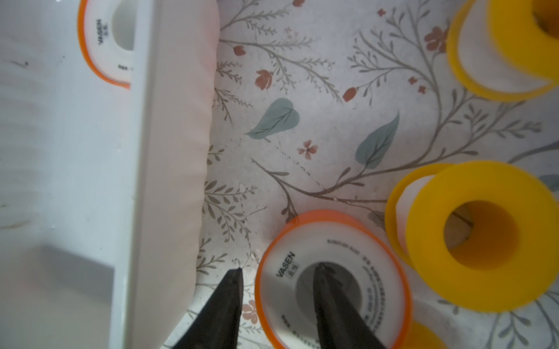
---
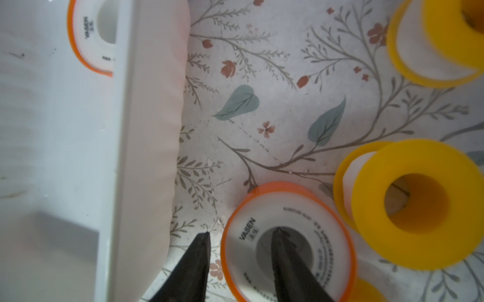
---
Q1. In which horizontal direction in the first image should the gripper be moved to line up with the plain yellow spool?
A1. right

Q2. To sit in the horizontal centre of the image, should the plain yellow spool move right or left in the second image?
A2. left

